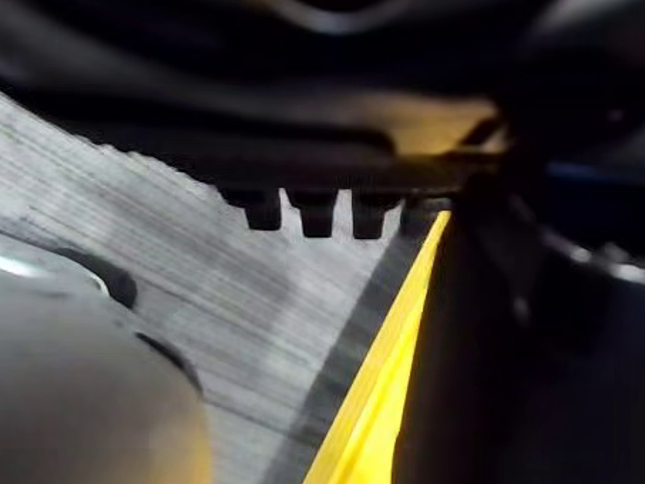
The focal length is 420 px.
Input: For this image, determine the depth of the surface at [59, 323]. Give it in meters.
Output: 0.132 meters
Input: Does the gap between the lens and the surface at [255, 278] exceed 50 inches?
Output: no
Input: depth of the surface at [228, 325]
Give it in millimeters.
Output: 638 millimeters
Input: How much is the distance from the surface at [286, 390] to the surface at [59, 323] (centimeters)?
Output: 59.4 centimeters
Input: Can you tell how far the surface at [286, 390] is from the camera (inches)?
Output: 26.9 inches
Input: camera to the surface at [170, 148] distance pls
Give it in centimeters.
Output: 6.6 centimeters
